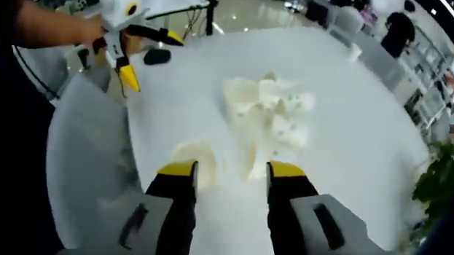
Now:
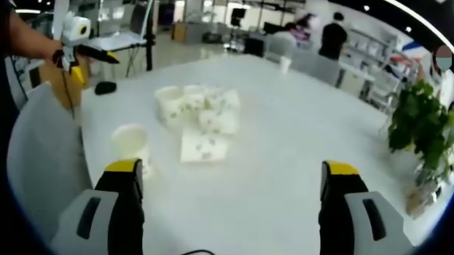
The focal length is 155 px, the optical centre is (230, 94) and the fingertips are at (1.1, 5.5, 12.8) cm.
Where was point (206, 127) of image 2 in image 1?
[278, 138]
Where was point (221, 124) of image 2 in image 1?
[294, 139]
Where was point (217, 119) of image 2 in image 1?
[291, 134]
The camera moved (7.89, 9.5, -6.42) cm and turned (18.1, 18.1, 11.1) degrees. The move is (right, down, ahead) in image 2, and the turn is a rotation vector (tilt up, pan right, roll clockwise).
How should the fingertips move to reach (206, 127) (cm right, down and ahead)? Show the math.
Same point in image 1: (278, 138)
Lens distortion: small
Without the rotation = (278, 138) rotated by (-18.1, -18.1, -11.1) degrees = (244, 187)
Shift in y = 187 − 127 = 60 px
Pixels from centre = 187 − 94 = 93 px
Depth = (focal length × move down − pixels from centre × move ahead) / shift = (155 × 9.5 − 93 × (-6.42)) / 60 = (1472.5 − (-597.06)) / 60 = 2069.56 / 60 = 34.5 cm
Right of the camera ≈ -5.6 cm
Down from the camera ≈ 7.5 cm
Offset = (right, down, depth) − fingertips = (-5.6, 7.5, 34.5) − (1.1, 5.5, 12.8) = (-6.7, 2.0, 21.7) cm
Between the fingers? no
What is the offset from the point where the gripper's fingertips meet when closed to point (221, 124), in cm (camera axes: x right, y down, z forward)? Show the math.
Same point in image 1: (294, 139)
Lens distortion: small
Without the rotation = (294, 139) rotated by (-18.1, -18.1, -11.1) degrees = (259, 182)
Shift in y = 182 − 124 = 58 px
Pixels from centre = 182 − 94 = 88 px
Depth = (focal length × move down − pixels from centre × move ahead) / shift = (155 × 9.5 − 88 × (-6.42)) / 58 = (1472.5 − (-564.96)) / 58 = 2037.46 / 58 = 35.1 cm
Right of the camera ≈ -2.3 cm
Down from the camera ≈ 7.1 cm
Offset = (right, down, depth) − fingertips = (-2.3, 7.1, 35.1) − (1.1, 5.5, 12.8) = (-3.4, 1.6, 22.3) cm
Between the fingers? no
